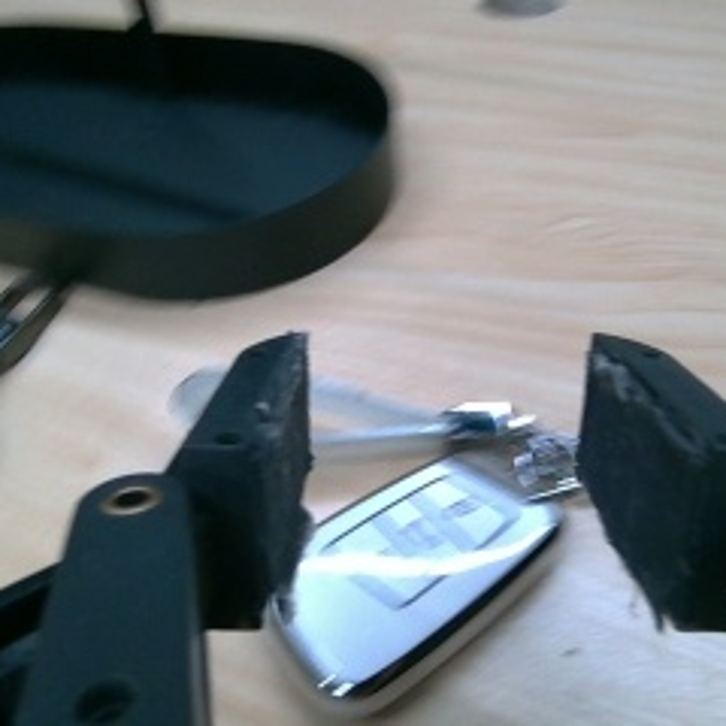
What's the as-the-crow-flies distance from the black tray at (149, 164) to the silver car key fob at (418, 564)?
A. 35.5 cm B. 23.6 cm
B
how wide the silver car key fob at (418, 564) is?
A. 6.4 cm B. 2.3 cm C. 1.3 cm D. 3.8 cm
D
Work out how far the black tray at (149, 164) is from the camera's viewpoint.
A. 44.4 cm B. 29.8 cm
B
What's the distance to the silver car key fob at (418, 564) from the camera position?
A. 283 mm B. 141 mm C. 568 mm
B
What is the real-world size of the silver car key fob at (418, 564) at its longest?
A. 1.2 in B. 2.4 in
B
